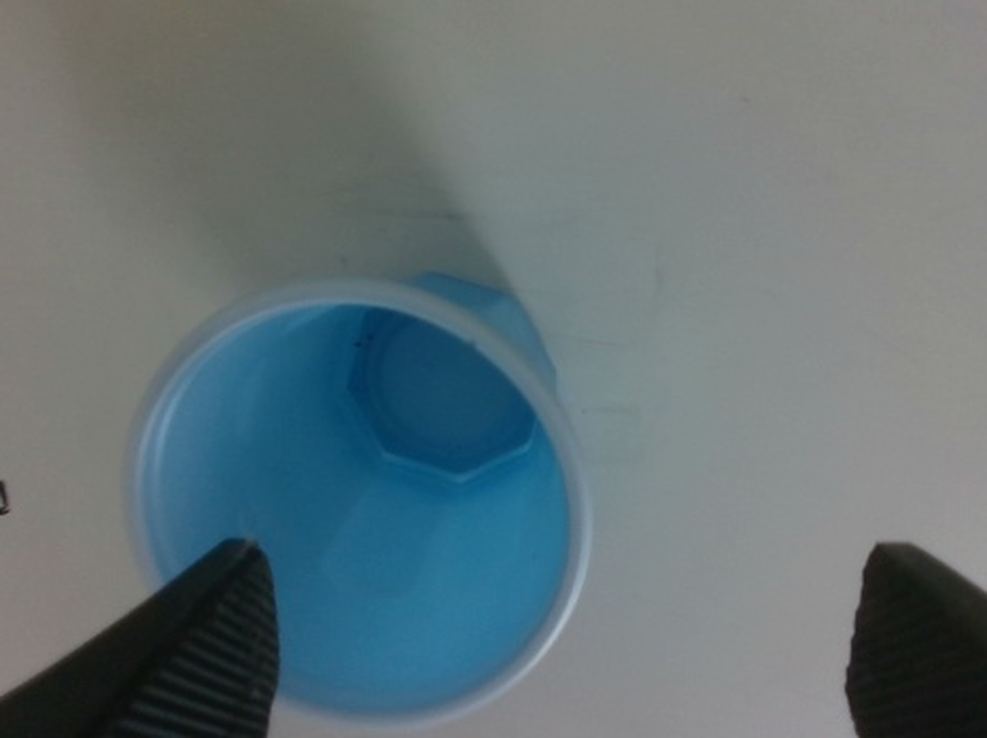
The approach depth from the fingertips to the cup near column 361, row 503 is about 0.08 metres.
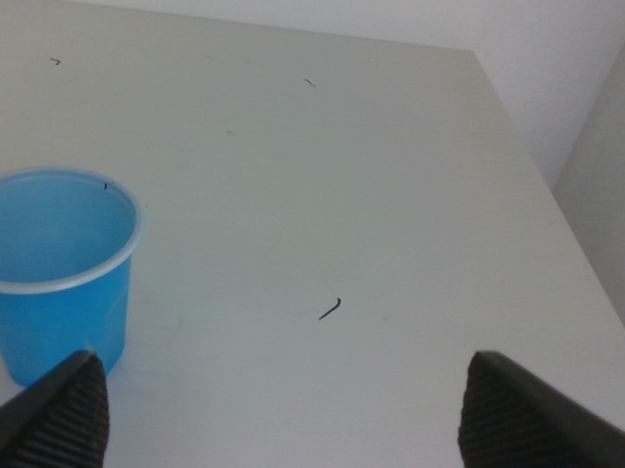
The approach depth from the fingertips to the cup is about 0.13 metres.
